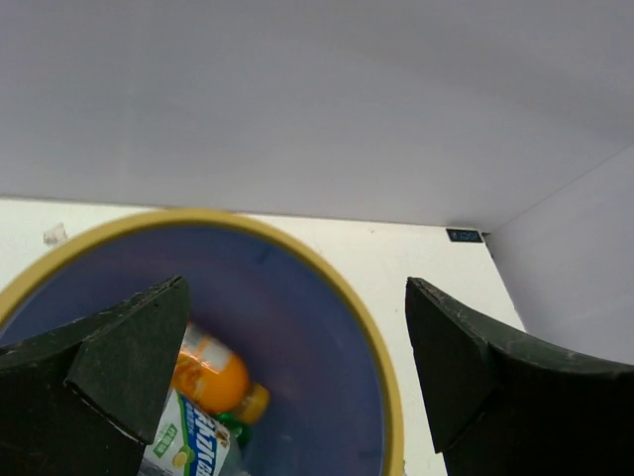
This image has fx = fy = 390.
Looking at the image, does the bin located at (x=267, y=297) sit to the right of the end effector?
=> No.
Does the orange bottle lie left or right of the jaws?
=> left
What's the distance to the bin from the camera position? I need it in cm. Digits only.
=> 32.7
